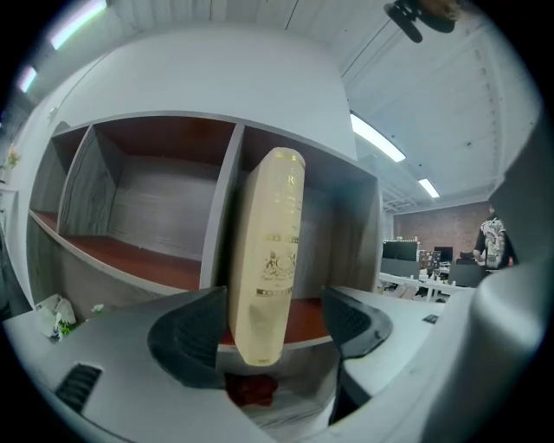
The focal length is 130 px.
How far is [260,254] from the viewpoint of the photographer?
0.112m

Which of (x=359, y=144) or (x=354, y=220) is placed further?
(x=359, y=144)

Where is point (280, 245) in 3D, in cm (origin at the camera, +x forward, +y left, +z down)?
(11.5, -0.2, 2.2)

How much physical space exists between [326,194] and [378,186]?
0.134 meters

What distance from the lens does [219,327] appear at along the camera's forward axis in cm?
6.7

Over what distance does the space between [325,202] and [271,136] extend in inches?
8.51

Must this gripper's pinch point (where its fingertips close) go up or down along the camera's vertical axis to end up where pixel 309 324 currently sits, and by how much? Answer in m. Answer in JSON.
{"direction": "down", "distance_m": 0.118}

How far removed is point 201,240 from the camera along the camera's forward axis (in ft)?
0.780

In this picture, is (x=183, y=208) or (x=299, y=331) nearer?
(x=299, y=331)

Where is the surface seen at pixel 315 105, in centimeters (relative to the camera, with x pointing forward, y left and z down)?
(37.3, -13.6, -41.9)

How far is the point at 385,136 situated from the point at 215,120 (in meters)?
2.037

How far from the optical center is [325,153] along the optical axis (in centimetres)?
18.7

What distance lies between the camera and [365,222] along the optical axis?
0.227 meters

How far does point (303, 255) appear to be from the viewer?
0.970 ft

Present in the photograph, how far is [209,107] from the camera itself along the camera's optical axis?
0.274 m

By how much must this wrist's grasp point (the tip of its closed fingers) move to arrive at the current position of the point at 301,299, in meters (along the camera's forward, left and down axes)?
(0.164, -0.047, 0.131)

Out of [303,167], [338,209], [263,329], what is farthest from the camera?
[338,209]

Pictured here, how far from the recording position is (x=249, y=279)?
11.3 centimetres

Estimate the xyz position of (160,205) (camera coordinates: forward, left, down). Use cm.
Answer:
(22.0, 24.8, -3.3)

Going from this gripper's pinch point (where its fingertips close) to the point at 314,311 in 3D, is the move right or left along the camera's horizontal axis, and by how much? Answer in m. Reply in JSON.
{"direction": "right", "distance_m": 0.065}

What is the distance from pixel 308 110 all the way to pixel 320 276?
0.520 m

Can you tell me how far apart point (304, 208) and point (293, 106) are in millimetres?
348

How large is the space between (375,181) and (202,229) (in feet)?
1.164

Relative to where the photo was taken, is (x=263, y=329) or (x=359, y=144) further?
(x=359, y=144)

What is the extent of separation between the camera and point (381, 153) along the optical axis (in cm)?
193.4

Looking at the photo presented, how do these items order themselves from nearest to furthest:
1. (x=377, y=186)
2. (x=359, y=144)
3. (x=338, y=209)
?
(x=377, y=186)
(x=338, y=209)
(x=359, y=144)

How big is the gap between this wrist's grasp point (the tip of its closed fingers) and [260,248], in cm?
3.7
